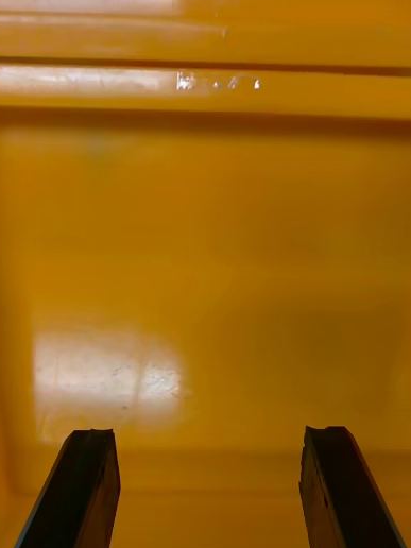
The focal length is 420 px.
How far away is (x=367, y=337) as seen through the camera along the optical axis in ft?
0.880

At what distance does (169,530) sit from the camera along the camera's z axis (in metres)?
0.298

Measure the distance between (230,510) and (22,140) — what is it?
28.2 cm

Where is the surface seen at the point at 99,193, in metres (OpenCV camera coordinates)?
(-0.059, -0.045, 0.231)

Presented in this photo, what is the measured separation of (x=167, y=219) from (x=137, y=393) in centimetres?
12.2

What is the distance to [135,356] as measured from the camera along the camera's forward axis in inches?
10.74

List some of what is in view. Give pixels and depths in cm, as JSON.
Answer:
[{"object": "bare yellow bin floor", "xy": [224, 266], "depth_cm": 24.8}]

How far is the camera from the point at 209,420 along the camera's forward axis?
293mm

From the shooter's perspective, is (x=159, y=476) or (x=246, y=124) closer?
(x=246, y=124)

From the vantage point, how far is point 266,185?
0.752 feet

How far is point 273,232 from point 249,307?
5.0cm

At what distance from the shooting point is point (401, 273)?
0.251m

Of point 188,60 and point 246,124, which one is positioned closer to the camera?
point 188,60

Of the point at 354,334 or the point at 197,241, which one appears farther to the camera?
the point at 354,334

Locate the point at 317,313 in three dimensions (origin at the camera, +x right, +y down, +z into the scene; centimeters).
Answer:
(6.9, 2.5, 26.1)

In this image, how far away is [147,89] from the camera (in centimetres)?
15.2

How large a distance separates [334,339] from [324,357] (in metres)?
0.014

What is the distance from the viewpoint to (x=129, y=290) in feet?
0.835
